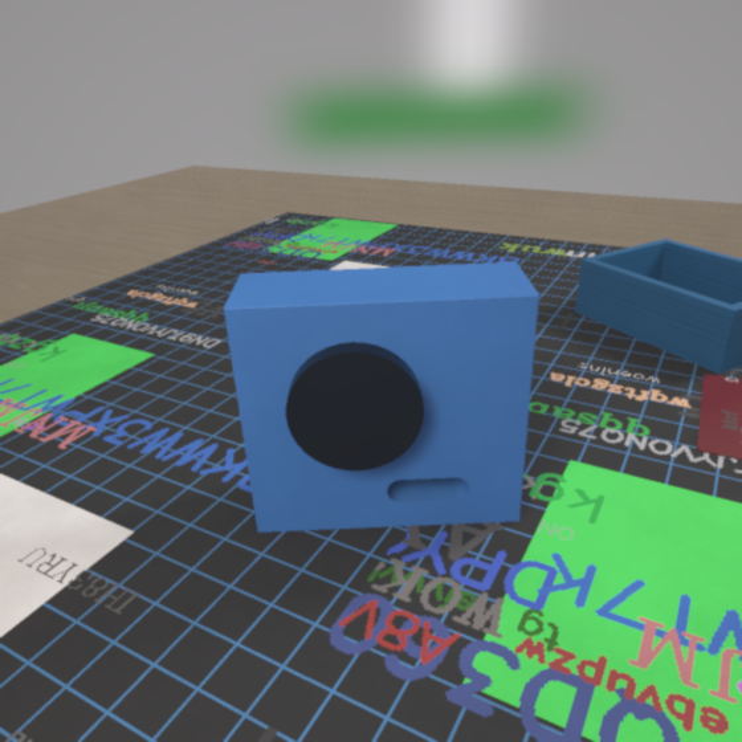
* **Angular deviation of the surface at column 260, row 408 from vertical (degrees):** 0
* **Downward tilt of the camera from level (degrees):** 27
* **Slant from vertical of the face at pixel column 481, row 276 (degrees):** 90
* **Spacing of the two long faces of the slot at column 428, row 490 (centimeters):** 1
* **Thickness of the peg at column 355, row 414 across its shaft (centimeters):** 5
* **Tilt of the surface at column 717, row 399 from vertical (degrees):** 90
